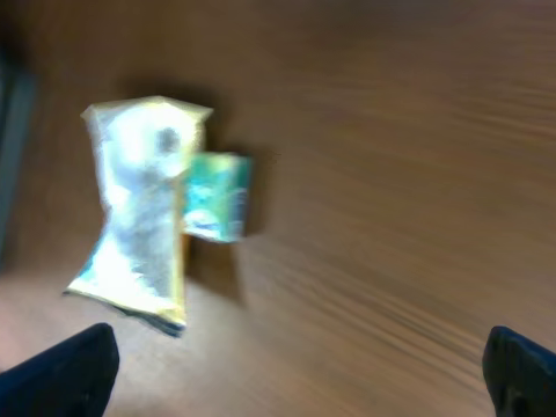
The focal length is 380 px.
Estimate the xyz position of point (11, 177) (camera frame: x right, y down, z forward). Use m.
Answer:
(-0.374, -0.043, 0.545)

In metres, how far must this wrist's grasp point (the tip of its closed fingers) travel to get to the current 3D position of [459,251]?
0.20

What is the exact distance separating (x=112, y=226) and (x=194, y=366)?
0.16 meters

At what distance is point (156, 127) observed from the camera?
1.186 ft

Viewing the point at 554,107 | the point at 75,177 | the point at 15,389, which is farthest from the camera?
the point at 75,177

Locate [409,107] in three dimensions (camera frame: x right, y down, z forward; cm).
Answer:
(9.9, -7.6, 27.5)

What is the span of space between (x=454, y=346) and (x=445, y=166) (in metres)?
0.13

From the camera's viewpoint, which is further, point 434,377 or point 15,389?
point 434,377

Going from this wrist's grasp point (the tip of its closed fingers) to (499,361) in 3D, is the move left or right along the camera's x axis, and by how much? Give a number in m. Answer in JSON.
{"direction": "right", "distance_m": 0.047}

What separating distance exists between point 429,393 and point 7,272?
1.935 feet

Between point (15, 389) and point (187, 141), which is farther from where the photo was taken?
point (187, 141)

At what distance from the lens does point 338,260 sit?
0.997 feet

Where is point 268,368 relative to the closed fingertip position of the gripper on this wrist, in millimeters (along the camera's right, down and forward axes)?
(-14, 110, 244)

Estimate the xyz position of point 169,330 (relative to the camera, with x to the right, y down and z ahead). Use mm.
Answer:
(-96, 109, 342)

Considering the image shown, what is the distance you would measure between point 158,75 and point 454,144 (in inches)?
12.28

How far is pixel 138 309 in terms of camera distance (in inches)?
13.80

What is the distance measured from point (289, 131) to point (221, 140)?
0.243 feet

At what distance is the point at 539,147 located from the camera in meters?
0.23

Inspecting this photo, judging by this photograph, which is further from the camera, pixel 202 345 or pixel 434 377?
pixel 202 345

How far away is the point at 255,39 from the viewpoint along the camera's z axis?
0.35 m

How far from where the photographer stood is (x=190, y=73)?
387 mm

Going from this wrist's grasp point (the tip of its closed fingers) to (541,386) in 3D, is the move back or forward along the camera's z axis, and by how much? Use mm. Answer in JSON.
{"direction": "back", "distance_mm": 25}

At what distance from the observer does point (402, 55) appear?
27.7cm

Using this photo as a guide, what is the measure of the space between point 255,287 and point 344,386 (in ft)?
0.37

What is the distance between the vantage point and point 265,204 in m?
0.34

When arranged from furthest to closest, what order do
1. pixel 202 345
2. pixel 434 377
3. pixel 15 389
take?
pixel 202 345
pixel 434 377
pixel 15 389

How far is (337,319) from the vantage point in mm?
305
